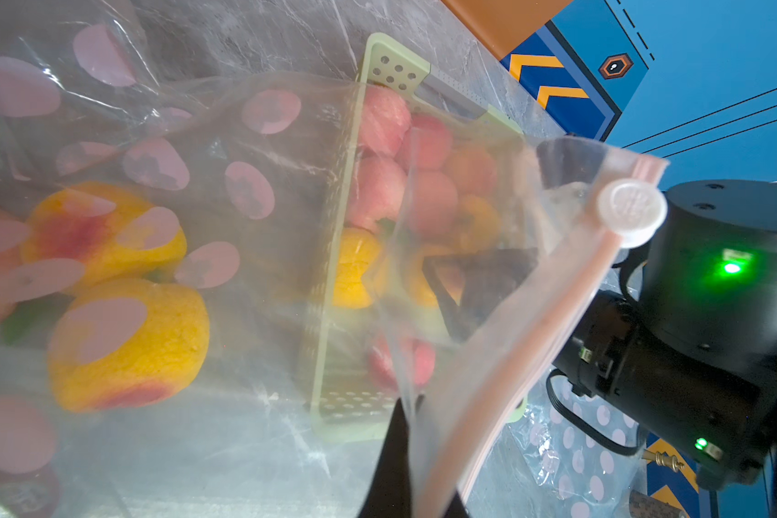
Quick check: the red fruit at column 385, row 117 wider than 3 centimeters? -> Yes
